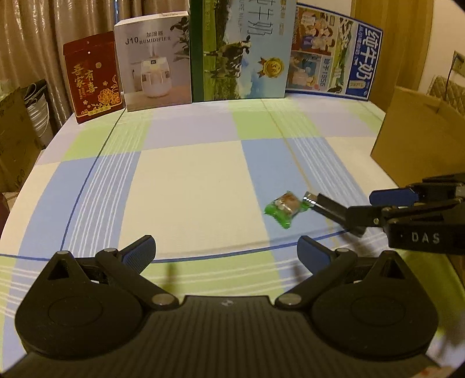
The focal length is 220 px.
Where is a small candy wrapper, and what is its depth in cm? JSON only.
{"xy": [284, 208], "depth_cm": 21.3}
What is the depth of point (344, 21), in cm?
34.6
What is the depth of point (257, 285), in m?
0.170
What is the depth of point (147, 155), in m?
0.292
